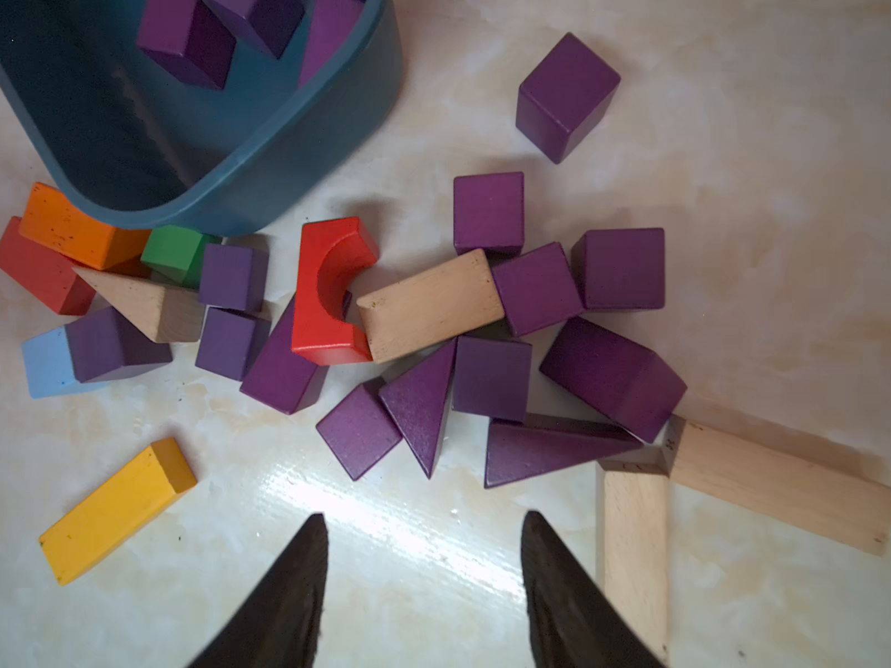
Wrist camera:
Input: If the robot exchanged the positions of the small purple cube at (534, 279) and the tan wooden block at (163, 309), would the small purple cube at (534, 279) appear on the left or right of the tan wooden block at (163, 309)?
Output: Left.
Input: The tan wooden block at (163, 309) would linger in the frame longest under a pan in which direction, right or left?
Output: Left.
Input: Would a block dropped immediately to the image-right of the small purple cube at (534, 279) crowd the space between the small purple cube at (534, 279) and the orange block at (55, 224)?
Output: No.
Input: Would it be wrong to deny that the plain wooden block at (445, 302) is to the left of the orange block at (55, 224), from the camera's perspective?
Output: No.
